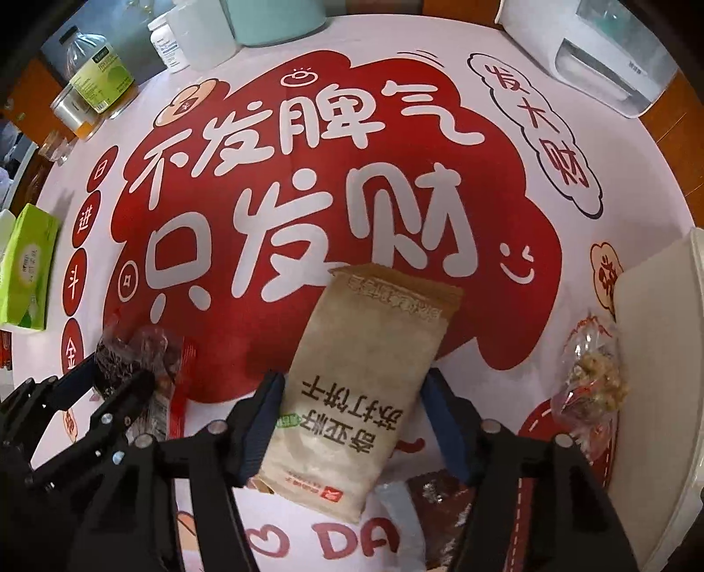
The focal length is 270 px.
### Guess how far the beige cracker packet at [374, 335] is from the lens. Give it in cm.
11.5 centimetres or so.

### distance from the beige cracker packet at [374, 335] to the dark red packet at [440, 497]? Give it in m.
Around 0.087 metres.

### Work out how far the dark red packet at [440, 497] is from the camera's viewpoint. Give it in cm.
The camera is 9.9 centimetres from the dark red packet at [440, 497].

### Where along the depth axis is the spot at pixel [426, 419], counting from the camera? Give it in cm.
Its depth is about 12.1 centimetres.

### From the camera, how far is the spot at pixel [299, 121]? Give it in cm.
Approximately 15.8 centimetres.

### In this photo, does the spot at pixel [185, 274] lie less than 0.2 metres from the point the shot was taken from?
yes

